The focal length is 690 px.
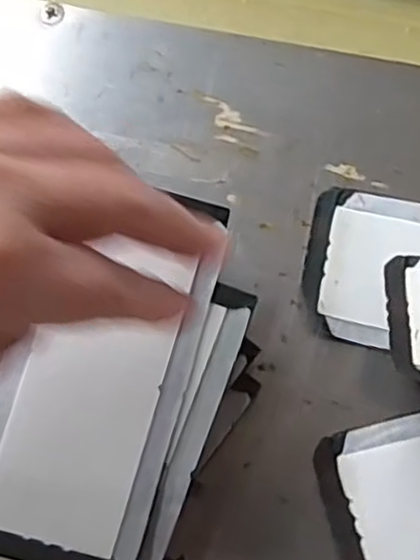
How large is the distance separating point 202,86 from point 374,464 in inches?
7.49

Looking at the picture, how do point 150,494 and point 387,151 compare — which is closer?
point 150,494

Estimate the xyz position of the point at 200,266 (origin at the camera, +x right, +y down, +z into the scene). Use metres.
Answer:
(-0.004, -0.005, 0.271)

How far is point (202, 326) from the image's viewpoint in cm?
26.8

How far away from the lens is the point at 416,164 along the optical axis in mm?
322

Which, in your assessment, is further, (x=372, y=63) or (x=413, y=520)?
(x=372, y=63)

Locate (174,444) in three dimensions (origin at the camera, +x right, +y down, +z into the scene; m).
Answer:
(-0.014, 0.063, 0.259)

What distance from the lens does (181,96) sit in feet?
1.097

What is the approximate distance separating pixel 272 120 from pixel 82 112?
8.8 cm

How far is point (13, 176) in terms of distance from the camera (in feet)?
0.527

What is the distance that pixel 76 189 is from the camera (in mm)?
169

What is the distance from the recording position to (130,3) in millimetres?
350

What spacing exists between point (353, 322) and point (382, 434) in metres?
0.049

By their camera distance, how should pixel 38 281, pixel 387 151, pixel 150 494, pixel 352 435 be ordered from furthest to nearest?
pixel 387 151, pixel 352 435, pixel 150 494, pixel 38 281

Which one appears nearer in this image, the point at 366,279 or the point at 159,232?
the point at 159,232

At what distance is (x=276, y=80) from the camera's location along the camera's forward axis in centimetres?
33.6

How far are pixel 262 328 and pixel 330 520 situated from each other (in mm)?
85

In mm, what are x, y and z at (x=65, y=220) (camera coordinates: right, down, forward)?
(-34, -14, 166)

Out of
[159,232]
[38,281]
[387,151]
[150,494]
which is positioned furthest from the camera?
[387,151]

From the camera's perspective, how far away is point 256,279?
0.306 meters

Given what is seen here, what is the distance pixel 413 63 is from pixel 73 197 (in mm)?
229

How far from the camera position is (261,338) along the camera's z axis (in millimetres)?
299

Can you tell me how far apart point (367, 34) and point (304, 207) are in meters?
0.093
